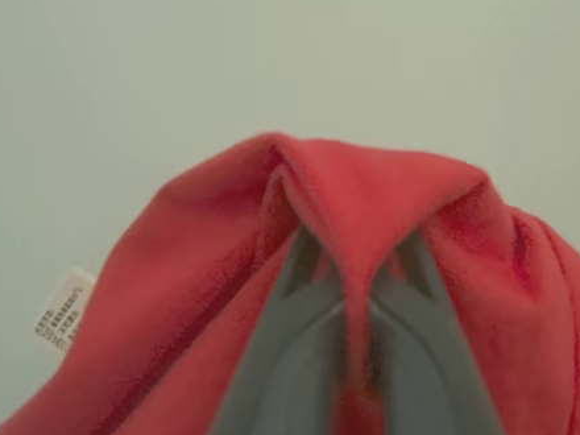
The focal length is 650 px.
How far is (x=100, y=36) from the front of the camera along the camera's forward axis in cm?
56.0

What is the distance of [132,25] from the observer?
55.1 centimetres

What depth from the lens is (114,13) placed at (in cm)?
55.1

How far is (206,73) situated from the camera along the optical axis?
21.75 inches

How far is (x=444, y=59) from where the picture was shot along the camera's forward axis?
0.529m

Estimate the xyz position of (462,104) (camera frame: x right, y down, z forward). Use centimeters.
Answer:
(15.0, -9.8, 54.3)

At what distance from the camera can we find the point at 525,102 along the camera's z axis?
21.32 inches

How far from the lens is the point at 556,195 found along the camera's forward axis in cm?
57.8

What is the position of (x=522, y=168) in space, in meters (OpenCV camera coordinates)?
(0.215, -0.046, 0.572)

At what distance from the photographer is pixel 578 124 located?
547 millimetres

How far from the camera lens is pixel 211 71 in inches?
21.73
